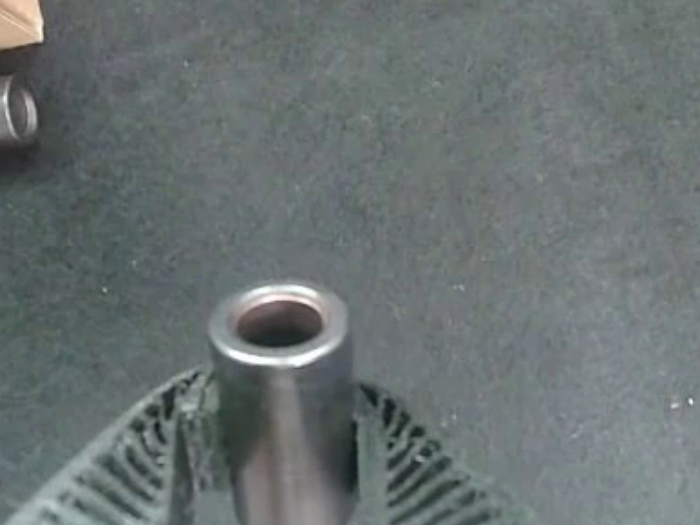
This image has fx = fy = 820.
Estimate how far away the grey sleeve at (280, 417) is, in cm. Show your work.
True size ≈ 1.9 cm
Edge pixels: (219, 424), (352, 410)
Size in the image = √((352 - 219)² + (424 - 410)²) = 134 px
Depth = focal length · true size / size in the image = 820 · 1.9 / 134 = 11.6 cm
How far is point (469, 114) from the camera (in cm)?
20.9
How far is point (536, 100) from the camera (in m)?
0.207
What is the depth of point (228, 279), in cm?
21.4
